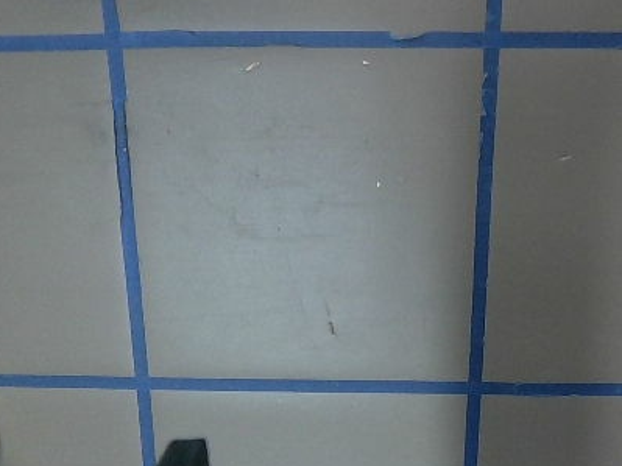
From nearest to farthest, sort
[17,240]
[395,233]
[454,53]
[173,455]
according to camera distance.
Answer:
[173,455] → [454,53] → [395,233] → [17,240]

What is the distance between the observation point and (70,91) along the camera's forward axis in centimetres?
49.3

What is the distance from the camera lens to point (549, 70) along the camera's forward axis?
0.454 metres

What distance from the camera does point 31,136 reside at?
502mm

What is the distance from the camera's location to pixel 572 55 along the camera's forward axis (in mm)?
450

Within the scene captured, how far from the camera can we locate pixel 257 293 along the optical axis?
1.672ft

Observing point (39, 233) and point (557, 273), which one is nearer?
point (557, 273)

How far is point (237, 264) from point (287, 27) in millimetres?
159

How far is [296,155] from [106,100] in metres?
0.127

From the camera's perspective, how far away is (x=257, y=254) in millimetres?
503

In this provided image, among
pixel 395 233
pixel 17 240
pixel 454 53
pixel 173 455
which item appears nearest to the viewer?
pixel 173 455

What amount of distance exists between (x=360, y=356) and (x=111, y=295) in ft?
0.588

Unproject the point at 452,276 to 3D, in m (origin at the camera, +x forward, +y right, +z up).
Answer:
(0.491, 0.097, -0.030)

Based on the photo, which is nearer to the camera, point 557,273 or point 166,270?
point 557,273

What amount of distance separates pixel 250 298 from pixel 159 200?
0.090 m

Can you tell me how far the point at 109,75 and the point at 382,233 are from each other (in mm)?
203

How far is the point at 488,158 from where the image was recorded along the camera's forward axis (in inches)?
18.51

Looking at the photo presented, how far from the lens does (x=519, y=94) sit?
45.9 centimetres

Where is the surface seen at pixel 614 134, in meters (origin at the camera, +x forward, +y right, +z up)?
(0.457, 0.195, 0.063)

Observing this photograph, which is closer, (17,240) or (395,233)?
(395,233)

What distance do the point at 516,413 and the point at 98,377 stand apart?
30.2 centimetres

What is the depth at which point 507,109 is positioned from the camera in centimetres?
46.2

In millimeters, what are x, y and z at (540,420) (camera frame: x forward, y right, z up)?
(506, 164, -134)
